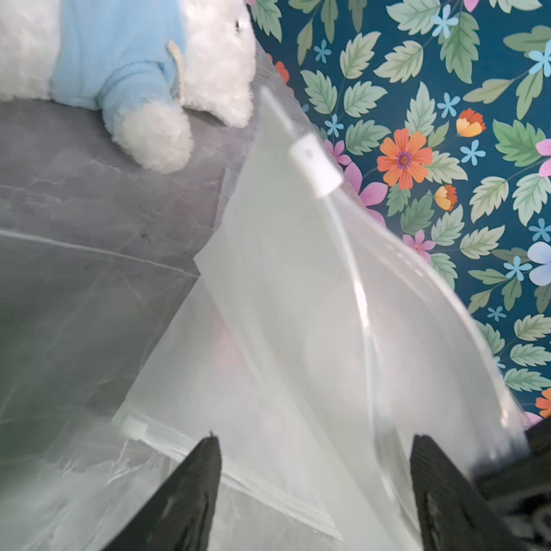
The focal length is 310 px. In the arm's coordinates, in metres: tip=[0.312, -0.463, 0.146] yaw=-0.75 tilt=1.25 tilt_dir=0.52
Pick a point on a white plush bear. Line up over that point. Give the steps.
White plush bear: pixel (139, 60)
Spot straight below the gripper: (168, 489)
Gap right in the picture ≈ -0.110 m
Gap up in the picture ≈ 0.216 m
Picture right, in the arm's axes = (cos(yaw), sin(yaw)) = (cos(-0.75), sin(-0.75)) = (0.732, -0.682)
Picture up, in the arm's axes = (-sin(yaw), cos(yaw)) = (0.682, 0.732)
Move = gap right × picture right + gap up × picture up = -0.110 × (0.732, -0.682) + 0.216 × (0.682, 0.732) = (0.067, 0.233) m
New position = tip + move = (0.312, -0.463) + (0.067, 0.233) = (0.379, -0.230) m
Length of the move = √(0.067² + 0.233²) = 0.242 m
Lined up already (within 0.02 m)? 0.242 ≥ 0.02, so no
